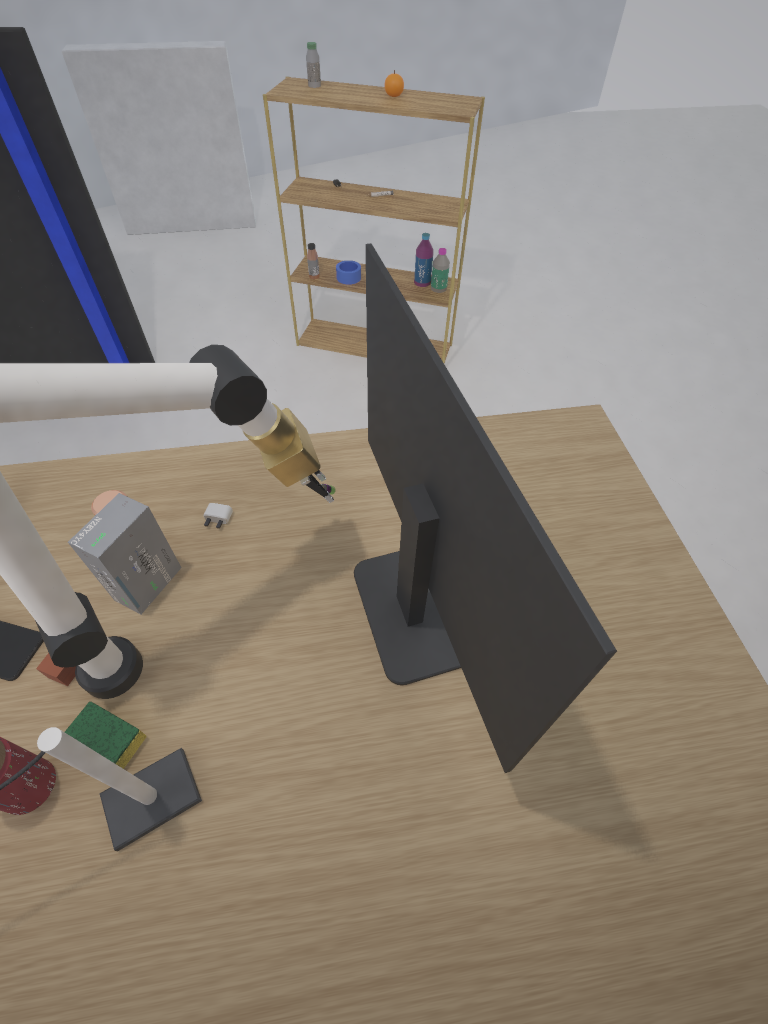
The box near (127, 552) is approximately 114 millimeters in width.
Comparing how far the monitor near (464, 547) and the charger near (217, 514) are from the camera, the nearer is the monitor.
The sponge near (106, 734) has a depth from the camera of 707 millimeters.
